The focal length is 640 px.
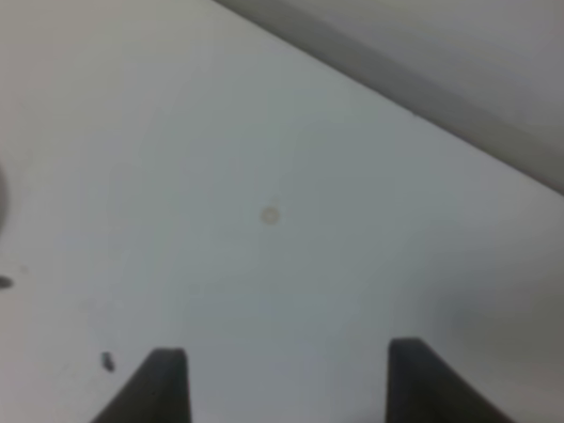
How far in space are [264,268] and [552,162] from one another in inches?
7.64

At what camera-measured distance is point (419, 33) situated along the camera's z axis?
37.2 cm

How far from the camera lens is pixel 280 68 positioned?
391 mm

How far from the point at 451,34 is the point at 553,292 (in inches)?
5.81

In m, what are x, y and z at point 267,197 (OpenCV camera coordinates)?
(-0.008, -0.008, 0.357)

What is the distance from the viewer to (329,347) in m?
0.327

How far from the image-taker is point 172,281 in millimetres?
338

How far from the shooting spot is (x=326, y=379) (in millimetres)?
321

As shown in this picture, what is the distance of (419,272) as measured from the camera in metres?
0.344

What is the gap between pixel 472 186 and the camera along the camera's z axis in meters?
0.364

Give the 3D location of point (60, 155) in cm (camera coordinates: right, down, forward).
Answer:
(-12.6, -3.2, 36.3)

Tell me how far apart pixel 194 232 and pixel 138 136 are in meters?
0.069

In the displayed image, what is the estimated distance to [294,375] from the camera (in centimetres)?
32.1

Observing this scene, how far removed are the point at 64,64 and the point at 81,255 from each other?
4.84 inches

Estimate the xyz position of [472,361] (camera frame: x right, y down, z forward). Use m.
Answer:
(0.095, 0.075, 0.328)

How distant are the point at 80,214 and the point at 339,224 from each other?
0.142 meters

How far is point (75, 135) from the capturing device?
36.8cm

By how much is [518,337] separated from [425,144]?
0.379 feet
